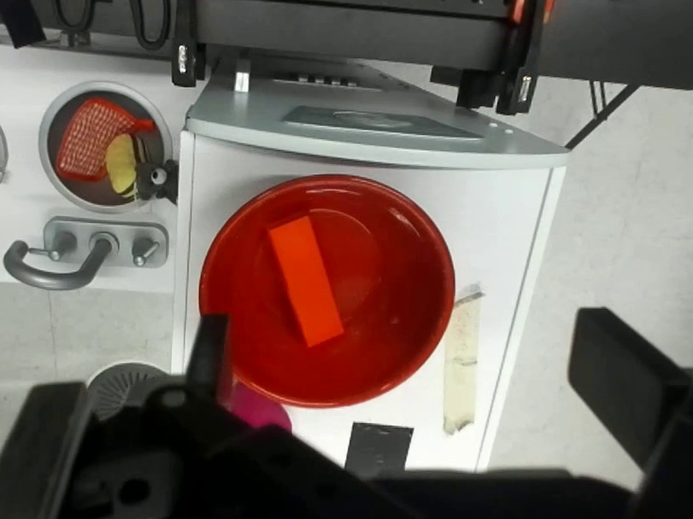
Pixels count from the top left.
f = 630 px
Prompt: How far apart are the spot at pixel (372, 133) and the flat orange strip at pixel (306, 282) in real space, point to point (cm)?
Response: ~10.6 cm.

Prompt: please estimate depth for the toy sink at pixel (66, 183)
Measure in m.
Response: ~0.758 m.

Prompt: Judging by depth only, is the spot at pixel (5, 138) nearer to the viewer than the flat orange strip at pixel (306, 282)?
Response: No.

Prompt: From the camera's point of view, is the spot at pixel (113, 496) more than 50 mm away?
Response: Yes.

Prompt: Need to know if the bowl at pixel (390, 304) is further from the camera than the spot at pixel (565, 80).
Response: No.

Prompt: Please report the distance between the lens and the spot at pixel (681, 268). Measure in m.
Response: ~1.460 m.

